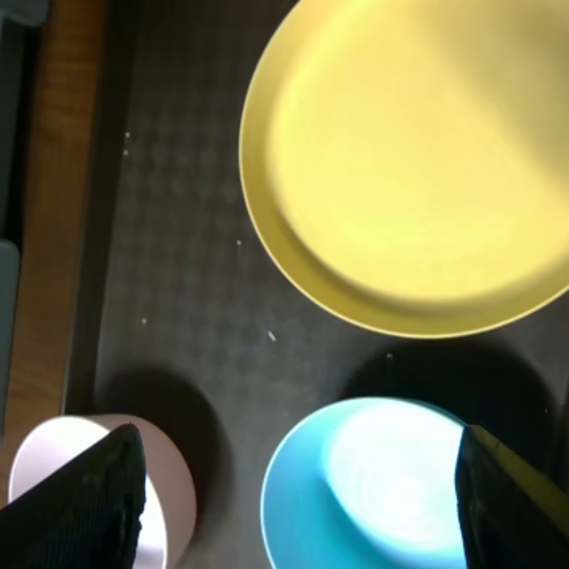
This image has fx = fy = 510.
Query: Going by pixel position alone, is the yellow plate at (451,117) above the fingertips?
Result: yes
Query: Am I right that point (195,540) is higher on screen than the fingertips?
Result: no
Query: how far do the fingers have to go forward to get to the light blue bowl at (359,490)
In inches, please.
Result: 5.0 in
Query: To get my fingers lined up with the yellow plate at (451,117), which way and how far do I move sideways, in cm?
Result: right by 7.4 cm
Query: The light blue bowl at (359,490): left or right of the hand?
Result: right
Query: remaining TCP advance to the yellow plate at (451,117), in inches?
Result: 7.2 in
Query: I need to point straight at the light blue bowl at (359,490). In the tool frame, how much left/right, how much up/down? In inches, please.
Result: right by 1.3 in and down by 5.5 in
